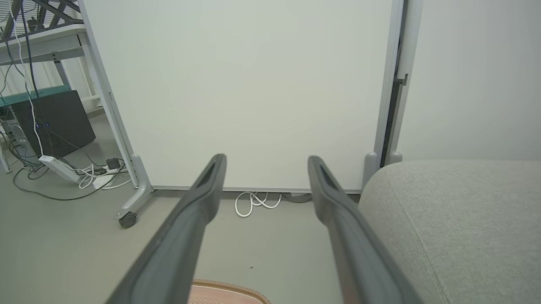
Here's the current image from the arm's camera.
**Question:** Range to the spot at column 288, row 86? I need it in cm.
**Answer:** approximately 66.9 centimeters

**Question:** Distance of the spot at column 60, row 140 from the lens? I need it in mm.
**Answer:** approximately 1609 millimeters

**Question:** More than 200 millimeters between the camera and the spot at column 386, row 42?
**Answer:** yes

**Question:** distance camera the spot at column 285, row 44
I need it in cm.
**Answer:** approximately 61.6 centimeters

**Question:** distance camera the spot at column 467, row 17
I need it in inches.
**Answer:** approximately 20.1 inches

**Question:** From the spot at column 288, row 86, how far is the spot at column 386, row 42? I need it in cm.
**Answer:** approximately 30.6 centimeters

